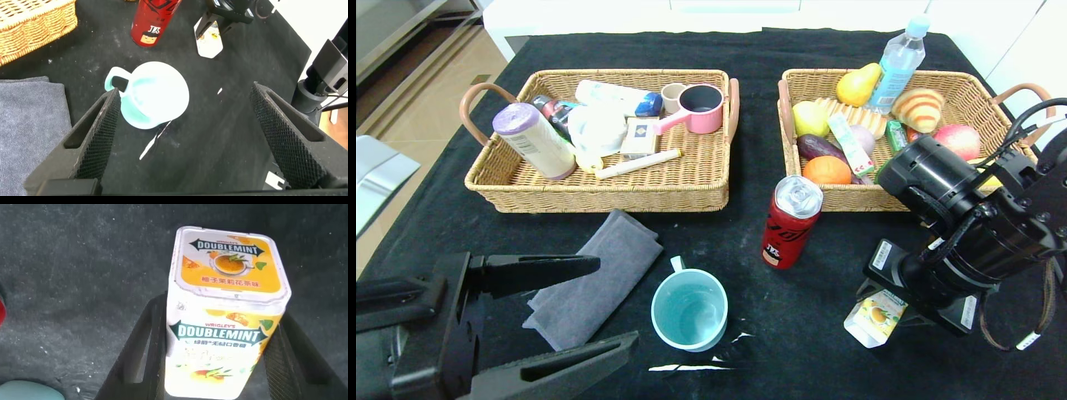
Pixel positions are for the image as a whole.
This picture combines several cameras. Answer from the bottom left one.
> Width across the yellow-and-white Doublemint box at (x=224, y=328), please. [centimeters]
Approx. 5 centimeters
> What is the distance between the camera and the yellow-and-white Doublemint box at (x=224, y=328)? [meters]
Approx. 0.10 meters
